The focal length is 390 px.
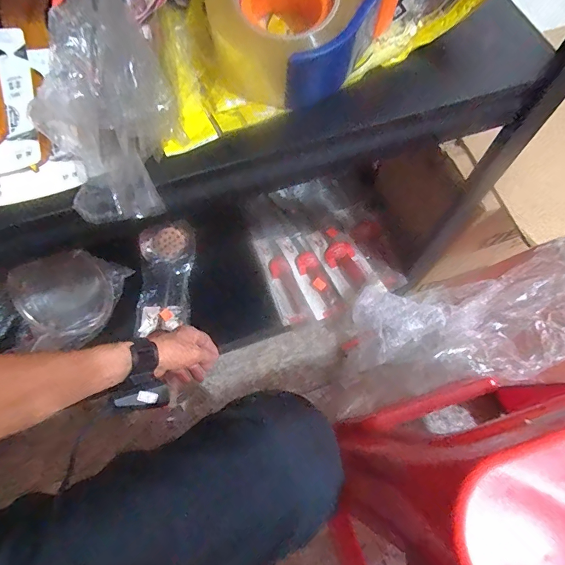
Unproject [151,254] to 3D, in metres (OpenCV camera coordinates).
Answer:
(-0.265, -0.057, 0.784)

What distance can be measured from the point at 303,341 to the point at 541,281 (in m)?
0.520

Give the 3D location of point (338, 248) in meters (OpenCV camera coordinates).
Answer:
(0.111, -0.068, 0.762)

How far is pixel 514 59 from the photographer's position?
0.379m

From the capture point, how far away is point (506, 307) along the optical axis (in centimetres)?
79.7

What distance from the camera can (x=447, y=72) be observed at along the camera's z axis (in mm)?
395

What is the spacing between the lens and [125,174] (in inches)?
11.21

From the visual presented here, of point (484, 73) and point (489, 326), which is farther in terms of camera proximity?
point (489, 326)

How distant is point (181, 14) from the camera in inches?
13.03

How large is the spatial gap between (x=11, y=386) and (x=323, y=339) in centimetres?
54.8

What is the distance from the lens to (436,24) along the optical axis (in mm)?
340

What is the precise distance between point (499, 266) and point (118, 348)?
77.5 cm

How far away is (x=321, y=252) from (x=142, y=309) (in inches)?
14.68

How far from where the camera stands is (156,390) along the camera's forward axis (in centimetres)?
50.3

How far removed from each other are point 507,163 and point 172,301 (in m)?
0.603

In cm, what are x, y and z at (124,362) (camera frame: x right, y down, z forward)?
(-19.5, 9.9, 47.5)

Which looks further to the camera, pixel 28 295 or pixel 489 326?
pixel 489 326

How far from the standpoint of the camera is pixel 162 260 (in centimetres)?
79.0

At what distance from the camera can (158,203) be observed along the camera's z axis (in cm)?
28.9

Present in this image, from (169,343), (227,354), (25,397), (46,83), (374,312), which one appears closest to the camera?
(46,83)

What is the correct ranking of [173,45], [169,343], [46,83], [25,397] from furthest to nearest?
[169,343]
[25,397]
[173,45]
[46,83]

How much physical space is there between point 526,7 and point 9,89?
0.555 m

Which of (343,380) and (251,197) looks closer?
(343,380)
